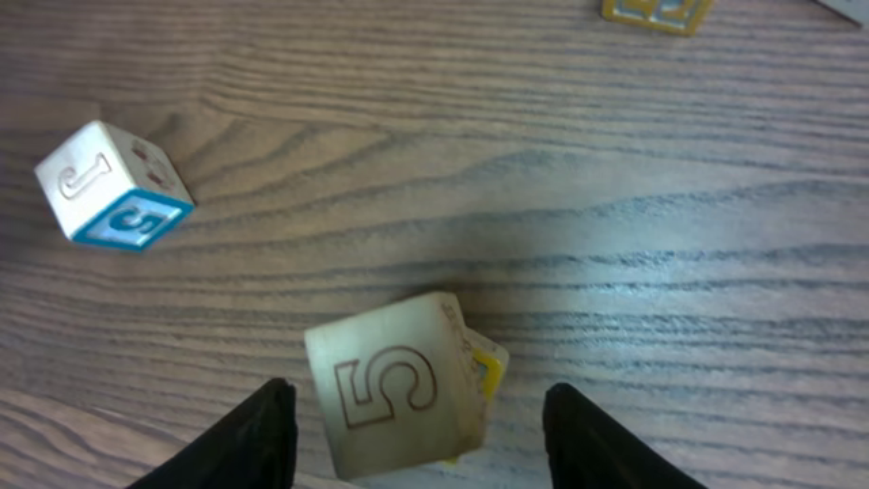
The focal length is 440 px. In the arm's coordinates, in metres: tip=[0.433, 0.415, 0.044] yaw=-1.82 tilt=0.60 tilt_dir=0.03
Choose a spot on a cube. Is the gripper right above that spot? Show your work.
Cube: pixel (113, 188)
Where the gripper would land: (429, 404)
Gap right in the image ≈ -0.109 m
Gap up in the image ≈ 0.058 m
Image right, in the arm's axes = (cos(yaw), sin(yaw)) = (cos(-1.82), sin(-1.82)) = (-0.247, -0.969)
Image up, in the arm's axes = (-sin(yaw), cos(yaw)) = (0.969, -0.247)
Move = gap right × image right + gap up × image up = -0.109 × (-0.247, -0.969) + 0.058 × (0.969, -0.247) = (0.083, 0.091) m
Target = tip + move = (0.433, 0.415) + (0.083, 0.091) = (0.516, 0.506) m
Length of the move = √(0.083² + 0.091²) = 0.123 m
Lined up (within 0.02 m)? 0.123 ≥ 0.02, so no
